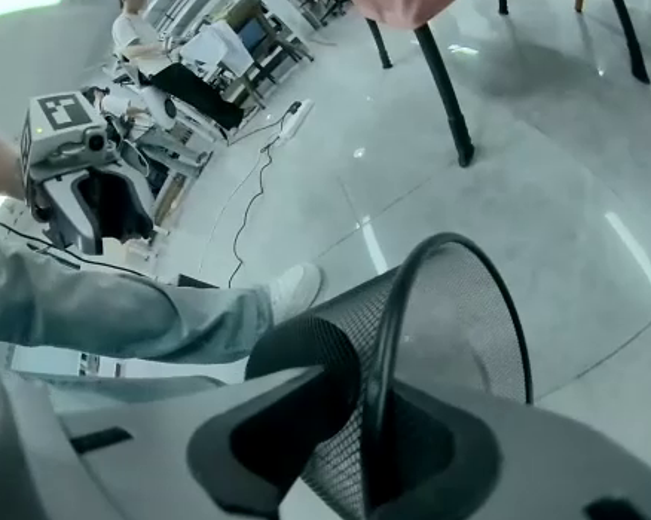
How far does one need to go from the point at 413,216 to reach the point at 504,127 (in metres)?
0.261

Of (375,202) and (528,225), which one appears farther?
(375,202)

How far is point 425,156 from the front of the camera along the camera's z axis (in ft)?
1.396

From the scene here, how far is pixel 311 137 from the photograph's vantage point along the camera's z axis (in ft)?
2.697

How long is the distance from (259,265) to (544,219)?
2.355 ft

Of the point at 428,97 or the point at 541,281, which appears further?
the point at 428,97

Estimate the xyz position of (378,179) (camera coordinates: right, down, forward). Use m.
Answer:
(0.120, -0.189, 0.496)

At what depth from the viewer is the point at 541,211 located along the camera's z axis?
24.2cm

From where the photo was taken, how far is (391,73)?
64.3 cm

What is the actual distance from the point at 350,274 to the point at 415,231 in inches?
6.15

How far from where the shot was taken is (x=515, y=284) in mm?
245

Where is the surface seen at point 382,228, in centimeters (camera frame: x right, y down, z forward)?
(11.4, -6.5, 43.8)

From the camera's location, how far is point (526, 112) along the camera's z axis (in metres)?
0.290

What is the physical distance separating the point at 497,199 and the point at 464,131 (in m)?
0.142

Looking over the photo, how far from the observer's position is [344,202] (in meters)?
0.546

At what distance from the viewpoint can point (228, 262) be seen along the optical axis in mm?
900

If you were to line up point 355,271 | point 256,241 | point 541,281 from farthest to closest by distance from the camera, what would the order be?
point 256,241, point 355,271, point 541,281

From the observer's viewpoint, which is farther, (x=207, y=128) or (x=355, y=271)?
(x=207, y=128)

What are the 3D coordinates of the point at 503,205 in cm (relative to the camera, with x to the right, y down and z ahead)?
(27.8, -8.9, 28.7)

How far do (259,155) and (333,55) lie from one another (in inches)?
33.42

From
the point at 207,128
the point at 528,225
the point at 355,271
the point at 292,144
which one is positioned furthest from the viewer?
the point at 207,128

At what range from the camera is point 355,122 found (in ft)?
2.147

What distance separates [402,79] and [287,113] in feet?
2.244
